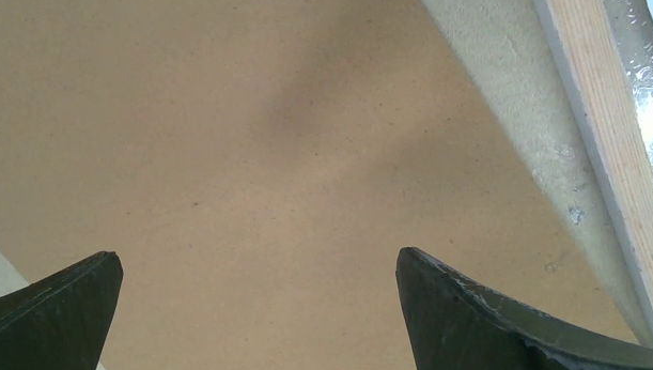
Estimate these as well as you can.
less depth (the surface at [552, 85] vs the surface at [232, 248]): surface at [552, 85]
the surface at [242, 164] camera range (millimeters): 237
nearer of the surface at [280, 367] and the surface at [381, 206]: surface at [381, 206]
